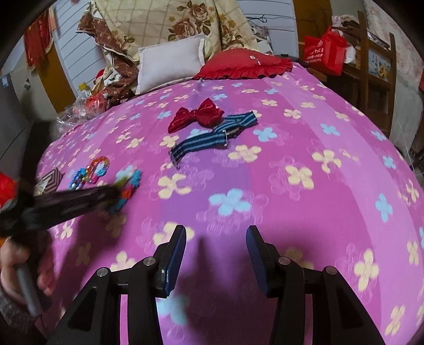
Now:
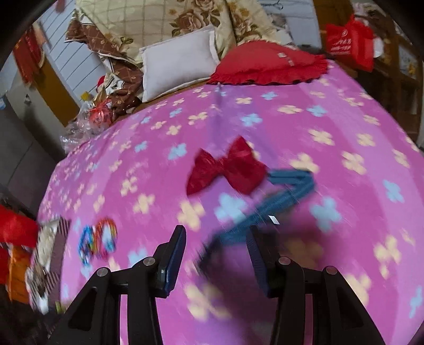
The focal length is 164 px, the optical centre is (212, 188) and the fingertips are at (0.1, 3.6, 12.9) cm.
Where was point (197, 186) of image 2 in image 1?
[176, 125]
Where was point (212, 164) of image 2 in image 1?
[188, 113]
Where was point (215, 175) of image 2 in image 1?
[189, 119]
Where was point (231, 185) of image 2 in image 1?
[199, 123]
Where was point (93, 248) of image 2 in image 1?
[85, 178]
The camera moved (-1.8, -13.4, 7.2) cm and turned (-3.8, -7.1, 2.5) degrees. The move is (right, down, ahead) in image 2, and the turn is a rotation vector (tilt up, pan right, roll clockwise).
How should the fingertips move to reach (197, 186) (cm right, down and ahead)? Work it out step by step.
Match in image 1: (176, 125)
Lens distortion: too large to triangulate
Depth ~ 21.8 cm
Right of the camera = (x - centre x) * depth / focal length = (197 - 212) * 21.8 / 164 = -2.0 cm
Down from the camera = (y - centre y) * depth / focal length = (186 - 188) * 21.8 / 164 = -0.3 cm
From the fingertips = (right, down, depth) - fingertips = (-2.0, -0.3, 21.8) - (0.1, 3.6, 12.9) = (-2.1, -3.9, 8.9) cm
Would the fingertips close on that exact spot? no
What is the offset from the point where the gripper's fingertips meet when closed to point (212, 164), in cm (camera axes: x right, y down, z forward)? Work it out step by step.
Match in image 1: (188, 113)
Lens distortion: too large to triangulate
Depth ~ 21.7 cm
Right of the camera = (x - centre x) * depth / focal length = (212 - 212) * 21.7 / 164 = 0.0 cm
Down from the camera = (y - centre y) * depth / focal length = (164 - 188) * 21.7 / 164 = -3.2 cm
From the fingertips = (right, down, depth) - fingertips = (0.0, -3.2, 21.7) - (0.1, 3.6, 12.9) = (-0.1, -6.8, 8.8) cm
Would the fingertips close on that exact spot? no
